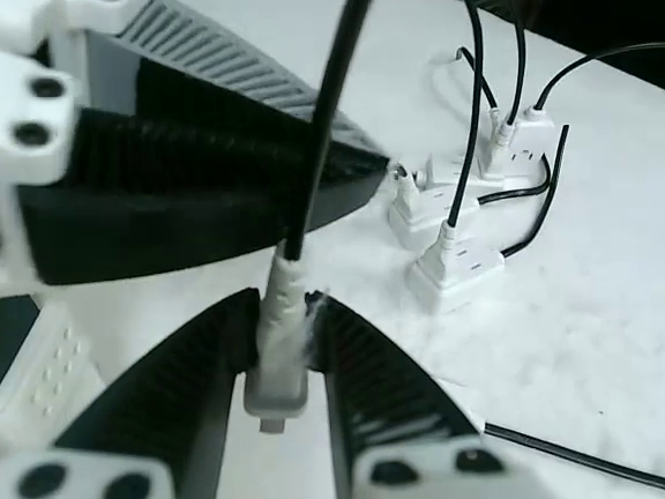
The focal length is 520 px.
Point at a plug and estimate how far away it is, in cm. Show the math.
Location: (455, 272)
Opposite edges: (424, 252), (481, 295)
Span in the image = sqrt((481 - 424)^2 + (295 - 252)^2) = 71 px
Physical span ≈ 4.0 cm
Depth = focal length * physical span / span in the image = 520 * 4.0 / 71 = 29.3 cm
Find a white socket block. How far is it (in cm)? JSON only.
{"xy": [417, 215], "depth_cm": 32.8}
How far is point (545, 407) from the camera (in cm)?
25.4
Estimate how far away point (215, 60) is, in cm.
10.9
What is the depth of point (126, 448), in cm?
8.1
